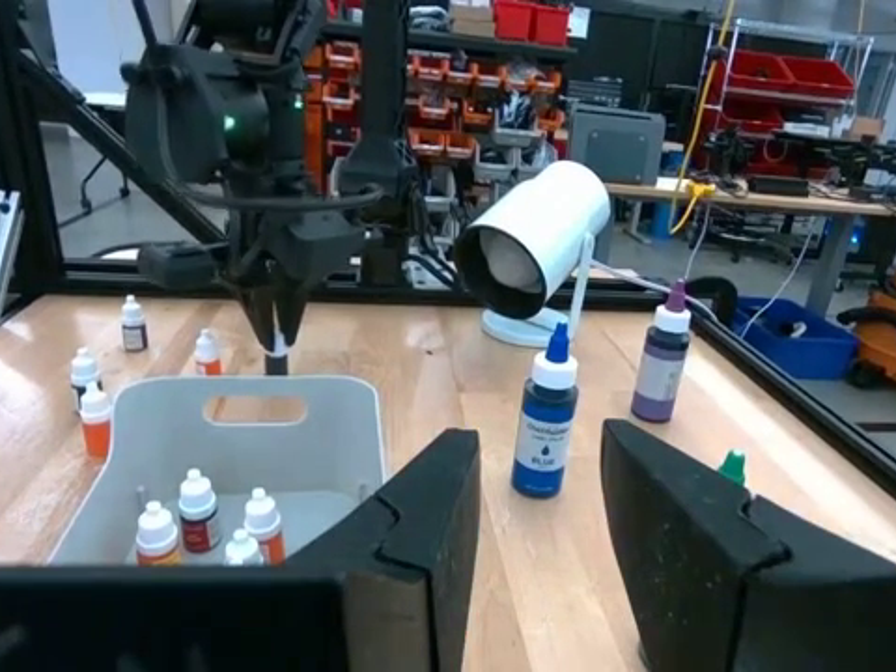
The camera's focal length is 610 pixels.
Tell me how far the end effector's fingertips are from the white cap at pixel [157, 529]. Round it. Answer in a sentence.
The white cap at pixel [157, 529] sits 0.25 metres from the gripper's fingertips.
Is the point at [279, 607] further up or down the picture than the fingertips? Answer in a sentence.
The point at [279, 607] is further down in the picture.
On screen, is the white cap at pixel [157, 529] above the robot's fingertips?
No.
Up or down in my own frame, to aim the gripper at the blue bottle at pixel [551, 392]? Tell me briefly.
Move down.
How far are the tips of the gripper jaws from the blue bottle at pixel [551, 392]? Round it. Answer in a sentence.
The distance from the fingertips to the blue bottle at pixel [551, 392] is 0.25 metres.
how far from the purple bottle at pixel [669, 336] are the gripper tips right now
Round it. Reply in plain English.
Distance from the fingertips to the purple bottle at pixel [669, 336]: 0.37 metres.
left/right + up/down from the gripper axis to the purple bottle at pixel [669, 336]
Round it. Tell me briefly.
Shift 0.13 metres to the right and 0.10 metres down.
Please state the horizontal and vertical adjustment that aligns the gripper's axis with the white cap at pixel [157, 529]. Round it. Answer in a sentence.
The gripper should go 0.17 metres to the left and 0.13 metres down.
